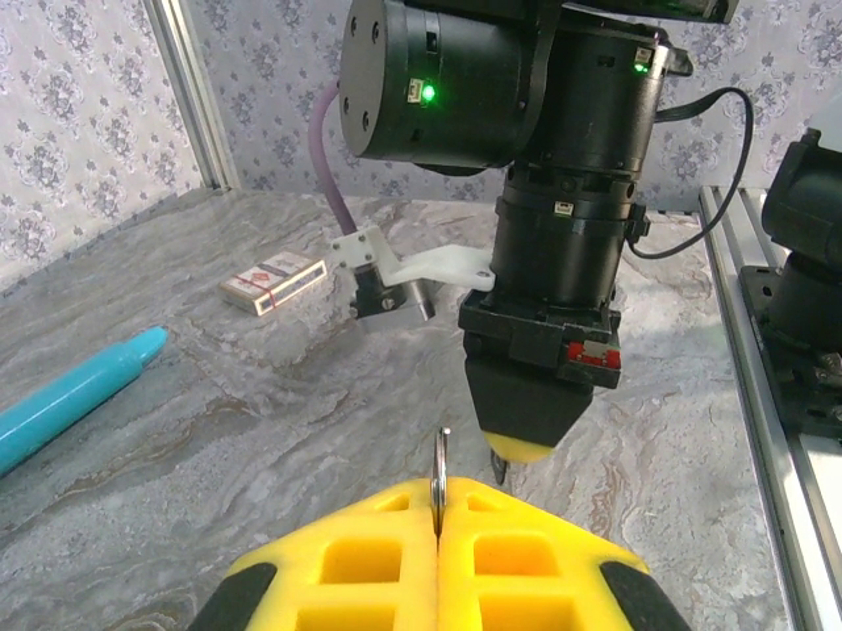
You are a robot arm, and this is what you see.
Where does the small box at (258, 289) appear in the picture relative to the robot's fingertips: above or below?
The small box at (258, 289) appears above the robot's fingertips in the picture.
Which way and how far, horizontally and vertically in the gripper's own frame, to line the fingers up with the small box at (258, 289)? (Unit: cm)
It's 16.4 cm left and 11.4 cm down in the gripper's frame.
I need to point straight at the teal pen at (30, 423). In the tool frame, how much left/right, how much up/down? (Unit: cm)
The alignment correction needed for the teal pen at (30, 423) in the end effector's frame is 27.2 cm left and 14.3 cm down.
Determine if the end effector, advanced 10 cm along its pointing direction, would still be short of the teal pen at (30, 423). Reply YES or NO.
YES
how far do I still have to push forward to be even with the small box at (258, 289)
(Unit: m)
0.376 m or so.
